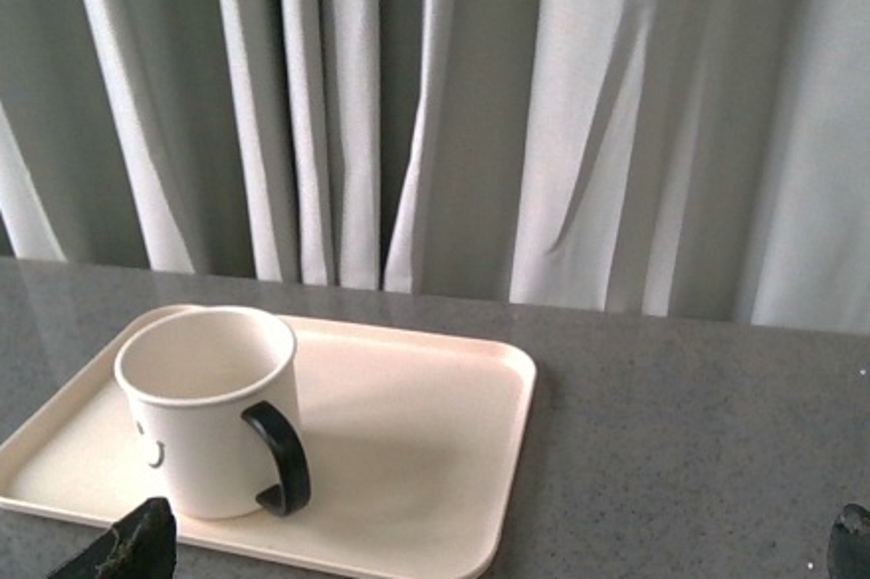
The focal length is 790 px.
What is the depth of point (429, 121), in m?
0.56
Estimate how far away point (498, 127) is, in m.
0.57
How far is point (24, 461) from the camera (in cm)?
47.6
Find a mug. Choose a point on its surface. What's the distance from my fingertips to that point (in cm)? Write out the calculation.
Where the fingertips would meet: pixel (500, 525), depth ≈ 10.0 cm
Mug: pixel (205, 413), depth ≈ 38.3 cm
Ahead = object depth - fingertip depth = 38.3 - 10.0 = 28.3 cm
Right of the fingertips ≈ -12.1 cm
Down from the fingertips ≈ 0.9 cm
Distance = √(ahead² + right² + down²) = √(28.3² + (-12.1)² + 0.9²) = 30.8 cm
